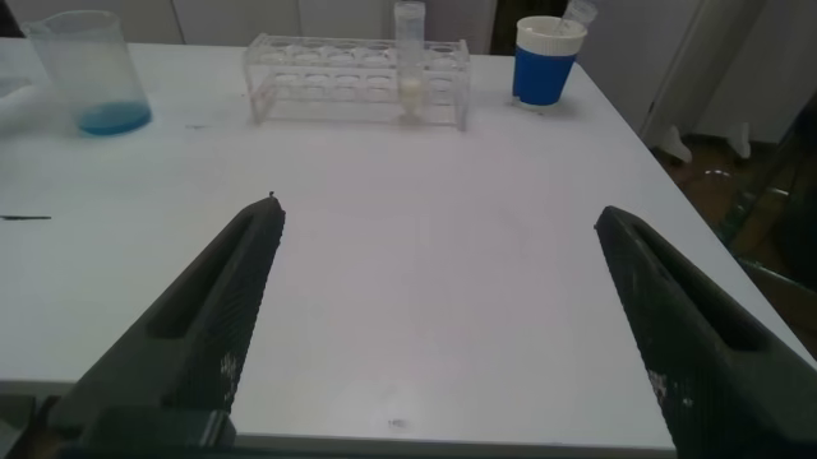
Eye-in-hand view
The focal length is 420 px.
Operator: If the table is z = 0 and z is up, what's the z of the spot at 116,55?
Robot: It's 3.0 inches up.
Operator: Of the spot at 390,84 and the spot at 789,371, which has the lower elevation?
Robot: It's the spot at 390,84.
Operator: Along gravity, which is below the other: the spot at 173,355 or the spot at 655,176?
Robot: It's the spot at 655,176.
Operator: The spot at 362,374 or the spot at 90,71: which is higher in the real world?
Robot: It's the spot at 90,71.
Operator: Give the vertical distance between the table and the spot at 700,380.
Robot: It's 6.0 inches up.
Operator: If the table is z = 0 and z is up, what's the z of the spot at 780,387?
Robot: Its height is 6.3 inches.
